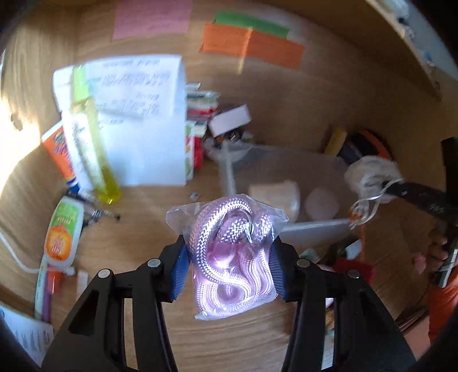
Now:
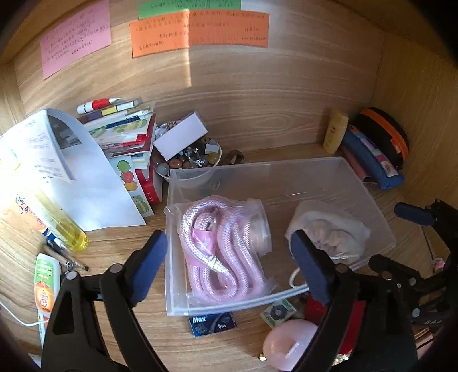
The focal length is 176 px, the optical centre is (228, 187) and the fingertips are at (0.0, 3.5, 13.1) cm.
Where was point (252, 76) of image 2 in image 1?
[284, 89]
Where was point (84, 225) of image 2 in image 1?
[122, 178]
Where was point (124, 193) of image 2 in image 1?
[182, 151]
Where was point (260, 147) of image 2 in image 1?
[279, 143]
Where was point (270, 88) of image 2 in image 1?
[295, 100]
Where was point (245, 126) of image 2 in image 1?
[273, 124]
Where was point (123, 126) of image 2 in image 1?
[194, 99]
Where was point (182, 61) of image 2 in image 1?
[237, 65]
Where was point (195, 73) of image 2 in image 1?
[245, 76]
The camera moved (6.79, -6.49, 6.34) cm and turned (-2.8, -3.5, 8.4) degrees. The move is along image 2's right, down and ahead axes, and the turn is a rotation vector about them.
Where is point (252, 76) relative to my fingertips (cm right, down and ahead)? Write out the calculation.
Same point in image 1: (284, 89)
Lens distortion: too large to triangulate
Depth ≈ 23.9 cm
Right of the camera ≈ 3.7 cm
Down from the camera ≈ -17.6 cm
From the fingertips = (right, down, depth) - fingertips = (3.7, -17.6, 23.9) - (0.0, 3.5, 13.1) = (3.7, -21.1, 10.8) cm
If I closed now, would that point be between the fingertips? no
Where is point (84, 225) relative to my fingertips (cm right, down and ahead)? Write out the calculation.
Same point in image 1: (122, 178)
Lens distortion: too large to triangulate
Depth ≈ 21.3 cm
Right of the camera ≈ -23.8 cm
Down from the camera ≈ 6.4 cm
From the fingertips = (right, down, depth) - fingertips = (-23.8, 6.4, 21.3) - (0.0, 3.5, 13.1) = (-23.8, 2.9, 8.2) cm
If I closed now, would that point be between the fingertips? no
